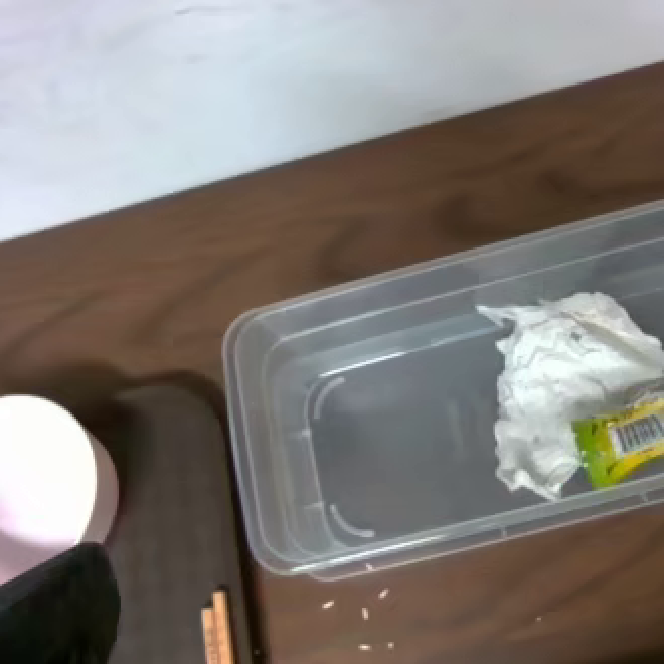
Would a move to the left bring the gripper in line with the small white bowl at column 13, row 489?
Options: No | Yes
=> Yes
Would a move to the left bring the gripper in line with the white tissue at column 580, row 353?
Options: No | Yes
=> No
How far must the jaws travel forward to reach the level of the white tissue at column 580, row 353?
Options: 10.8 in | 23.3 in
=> 10.8 in
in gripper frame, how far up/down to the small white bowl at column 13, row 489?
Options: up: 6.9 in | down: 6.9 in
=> down: 6.9 in
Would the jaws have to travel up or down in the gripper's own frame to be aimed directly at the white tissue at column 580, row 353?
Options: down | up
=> down
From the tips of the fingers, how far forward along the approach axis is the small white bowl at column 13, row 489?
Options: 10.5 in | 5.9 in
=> 10.5 in
